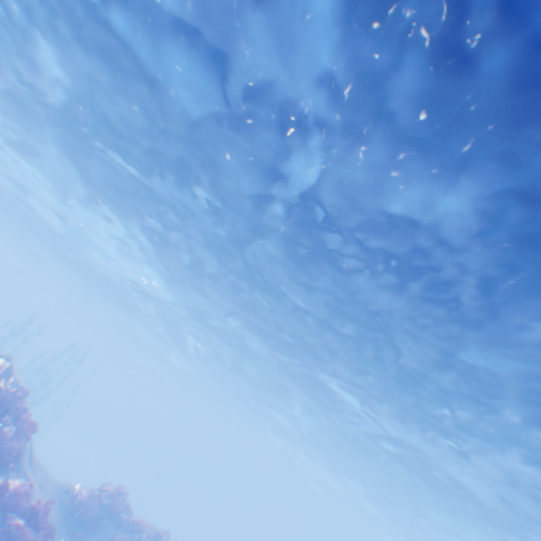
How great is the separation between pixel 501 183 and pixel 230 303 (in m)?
18.9

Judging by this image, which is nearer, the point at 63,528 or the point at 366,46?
the point at 366,46

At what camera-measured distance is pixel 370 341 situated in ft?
61.5

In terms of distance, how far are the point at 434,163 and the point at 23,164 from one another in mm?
27715

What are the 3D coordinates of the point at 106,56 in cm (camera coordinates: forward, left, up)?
(1480, 500, 676)

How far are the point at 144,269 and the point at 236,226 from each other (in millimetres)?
14866

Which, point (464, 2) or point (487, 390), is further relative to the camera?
point (487, 390)

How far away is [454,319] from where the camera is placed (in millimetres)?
13706

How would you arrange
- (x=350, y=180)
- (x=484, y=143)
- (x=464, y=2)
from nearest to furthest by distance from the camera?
(x=464, y=2), (x=484, y=143), (x=350, y=180)

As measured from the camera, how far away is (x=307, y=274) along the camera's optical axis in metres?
17.6

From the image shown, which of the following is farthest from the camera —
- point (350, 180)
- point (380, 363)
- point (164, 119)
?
point (380, 363)

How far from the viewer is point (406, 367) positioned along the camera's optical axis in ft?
60.7

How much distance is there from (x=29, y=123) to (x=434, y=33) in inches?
864

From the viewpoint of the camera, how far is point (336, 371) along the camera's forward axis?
2411 centimetres

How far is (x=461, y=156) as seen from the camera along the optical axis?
9.00 meters

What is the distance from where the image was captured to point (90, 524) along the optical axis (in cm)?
1891

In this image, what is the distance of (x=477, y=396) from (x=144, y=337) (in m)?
42.4

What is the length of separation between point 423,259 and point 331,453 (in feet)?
107

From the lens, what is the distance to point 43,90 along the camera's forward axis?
64.9 feet

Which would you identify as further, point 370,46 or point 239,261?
point 239,261

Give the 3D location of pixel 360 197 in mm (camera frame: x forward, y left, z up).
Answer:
(12151, -2522, 2008)

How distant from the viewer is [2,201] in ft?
141

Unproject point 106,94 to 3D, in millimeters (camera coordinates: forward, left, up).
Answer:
(16717, 5608, 6235)
